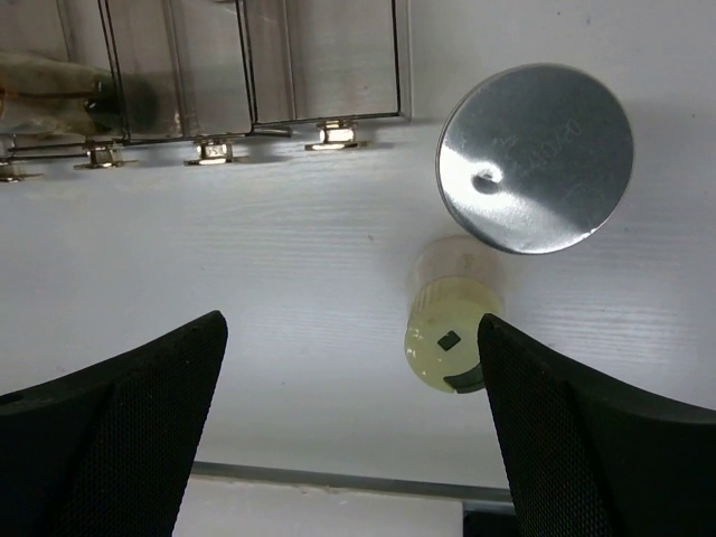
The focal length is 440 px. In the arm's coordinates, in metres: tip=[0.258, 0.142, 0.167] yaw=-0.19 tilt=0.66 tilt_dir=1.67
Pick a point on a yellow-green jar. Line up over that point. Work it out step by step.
Yellow-green jar: pixel (450, 341)
Where the gripper would land: (411, 239)
Error right in the image ≈ 0.033 m
Error up in the image ≈ -0.026 m
Image right, in the arm's axes = (cos(yaw), sin(yaw)) = (cos(-0.19), sin(-0.19)) = (0.982, -0.189)
Image up, in the arm's axes = (-sin(yaw), cos(yaw)) = (0.189, 0.982)
Move = error right × image right + error up × image up = 0.033 × (0.982, -0.189) + (-0.026) × (0.189, 0.982) = (0.027, -0.032) m
New position = tip + move = (0.258, 0.142) + (0.027, -0.032) = (0.285, 0.110) m
Distance to move = √(0.027² + (-0.032)²) = 0.042 m
Already lined up (within 0.02 m)? 0.042 ≥ 0.02, so no
